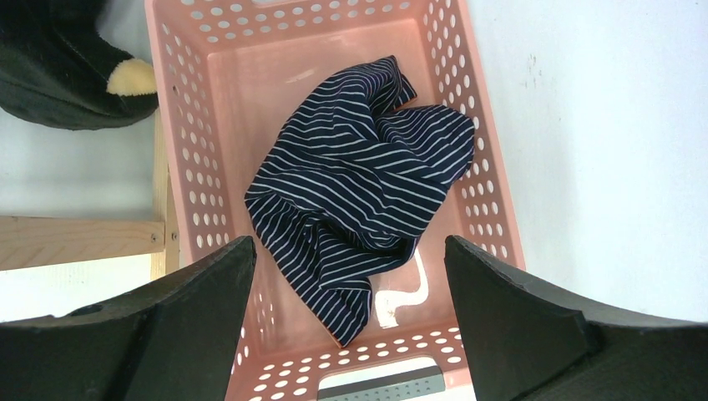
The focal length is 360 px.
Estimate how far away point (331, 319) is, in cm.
29.0
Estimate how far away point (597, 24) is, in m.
0.328
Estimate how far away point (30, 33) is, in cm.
23.0
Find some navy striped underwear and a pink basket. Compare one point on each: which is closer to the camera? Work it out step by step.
Navy striped underwear: at (367, 160), depth ≈ 21.6 cm
Pink basket: at (246, 53), depth ≈ 31.5 cm
Comparison: 21.6 < 31.5
Closer to the camera: navy striped underwear
